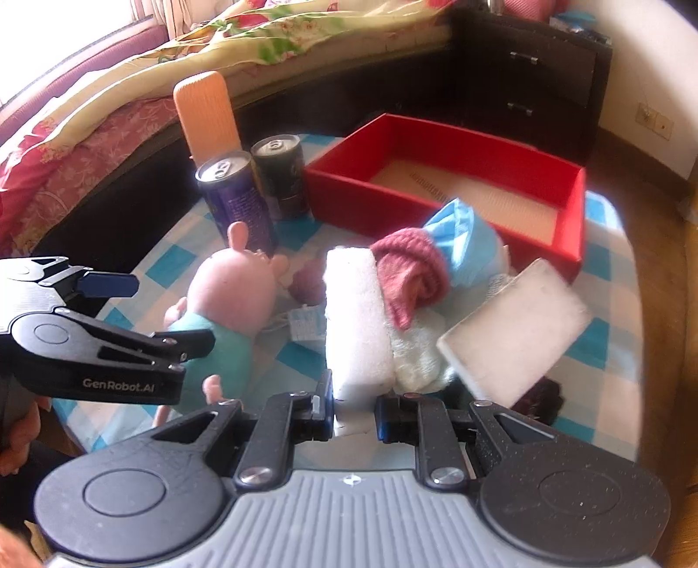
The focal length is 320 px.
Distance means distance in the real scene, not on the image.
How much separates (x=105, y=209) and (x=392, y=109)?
0.793m

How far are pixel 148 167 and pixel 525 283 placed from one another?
0.585m

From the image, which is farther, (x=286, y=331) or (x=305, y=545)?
(x=286, y=331)

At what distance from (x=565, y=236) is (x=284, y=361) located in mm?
301

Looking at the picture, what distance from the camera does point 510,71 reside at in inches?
28.86

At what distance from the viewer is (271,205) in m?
0.344

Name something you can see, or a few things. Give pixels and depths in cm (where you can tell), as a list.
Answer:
- white sponge block (358, 323): 10.7 cm
- rolled pink knit sock (408, 271): 18.6 cm
- blue face mask (465, 243): 20.0 cm
- dark can (282, 177): 31.3 cm
- red box (441, 201)

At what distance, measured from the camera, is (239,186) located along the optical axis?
25.1 cm

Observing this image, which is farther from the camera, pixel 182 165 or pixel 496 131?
pixel 496 131

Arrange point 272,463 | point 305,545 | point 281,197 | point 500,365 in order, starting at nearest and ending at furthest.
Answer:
point 305,545 < point 272,463 < point 500,365 < point 281,197

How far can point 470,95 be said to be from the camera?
91.0 cm

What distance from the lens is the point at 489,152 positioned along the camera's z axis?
34.7 cm

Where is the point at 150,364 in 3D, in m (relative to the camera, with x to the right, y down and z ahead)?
(-0.086, 0.026, 0.119)

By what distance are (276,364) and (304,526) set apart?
220mm

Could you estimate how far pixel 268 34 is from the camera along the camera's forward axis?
1.564 feet

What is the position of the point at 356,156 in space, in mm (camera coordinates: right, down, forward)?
(6, -179, 370)

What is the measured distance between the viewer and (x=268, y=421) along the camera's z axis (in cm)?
7.8

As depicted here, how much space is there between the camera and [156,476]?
0.049 metres
